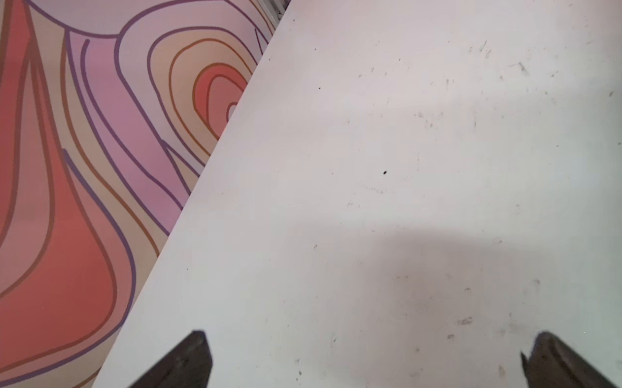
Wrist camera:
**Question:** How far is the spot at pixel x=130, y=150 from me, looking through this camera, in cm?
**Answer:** 37.5 cm.

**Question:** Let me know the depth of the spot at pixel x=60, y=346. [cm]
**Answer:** 33.3 cm.

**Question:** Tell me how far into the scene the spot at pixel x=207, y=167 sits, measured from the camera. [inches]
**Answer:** 14.6 in.

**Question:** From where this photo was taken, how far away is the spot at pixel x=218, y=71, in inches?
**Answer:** 18.0 in.

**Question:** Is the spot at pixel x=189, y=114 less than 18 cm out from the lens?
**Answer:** No.

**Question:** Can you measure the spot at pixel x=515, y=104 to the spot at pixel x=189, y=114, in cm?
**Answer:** 36.1 cm.

